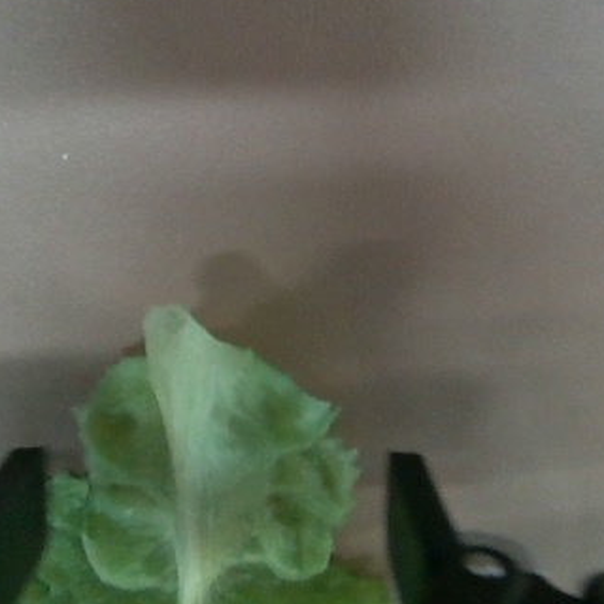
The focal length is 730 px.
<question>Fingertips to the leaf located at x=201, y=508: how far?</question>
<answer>0.6 in in a straight line.</answer>
